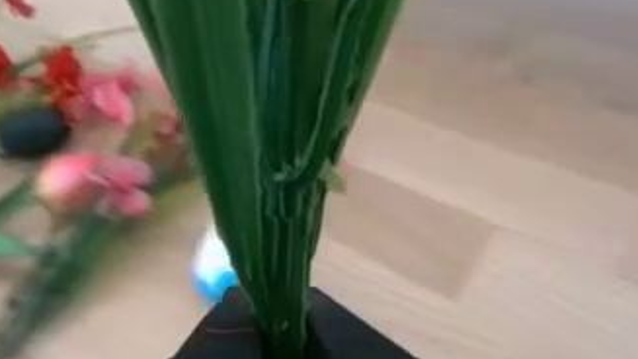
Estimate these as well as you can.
What is the distance between point (69, 219) and point (73, 313), measured point to point? (in cm)
Answer:
I get 5.5 centimetres.
Would you say point (383, 248) is behind point (459, 86), depth-wise, from the camera's view? True or false?
Answer:
false
Now determine: point (219, 77) or point (69, 219), which is farther from the camera?
Answer:
Point (69, 219) is farther.
Roughly how far is point (219, 77) from point (79, 143) in the actual scene? (in cm)
Answer:
Estimated: 35.2 centimetres.
